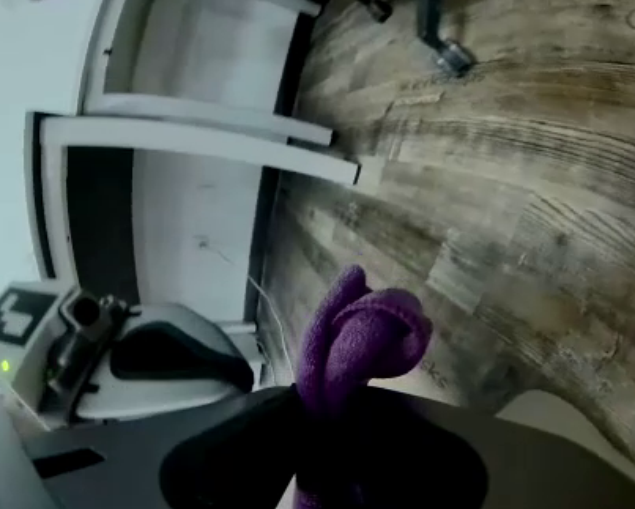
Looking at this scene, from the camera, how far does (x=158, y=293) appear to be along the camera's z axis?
1227 millimetres

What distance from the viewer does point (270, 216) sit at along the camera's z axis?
1321mm

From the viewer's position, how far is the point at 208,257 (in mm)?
1283

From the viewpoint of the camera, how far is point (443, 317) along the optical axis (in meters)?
0.353

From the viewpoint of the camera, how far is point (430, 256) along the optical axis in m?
0.389

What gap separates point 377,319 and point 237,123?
704mm

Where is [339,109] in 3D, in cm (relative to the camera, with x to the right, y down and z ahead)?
(6.8, -46.9, 71.2)

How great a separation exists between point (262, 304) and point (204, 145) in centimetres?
112.7

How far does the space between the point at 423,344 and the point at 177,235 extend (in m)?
1.330

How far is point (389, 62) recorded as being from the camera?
0.494m

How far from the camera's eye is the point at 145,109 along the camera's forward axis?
1.623 ft

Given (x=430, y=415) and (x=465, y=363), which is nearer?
(x=430, y=415)

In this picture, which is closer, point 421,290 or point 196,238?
point 421,290

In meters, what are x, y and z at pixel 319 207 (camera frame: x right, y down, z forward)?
(0.005, -0.160, 0.802)

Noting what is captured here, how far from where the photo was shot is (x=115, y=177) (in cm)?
85.2

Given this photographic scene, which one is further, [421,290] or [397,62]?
[397,62]

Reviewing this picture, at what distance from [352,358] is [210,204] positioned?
125.9 centimetres

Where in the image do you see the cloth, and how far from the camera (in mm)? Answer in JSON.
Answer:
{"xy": [361, 338], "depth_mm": 92}
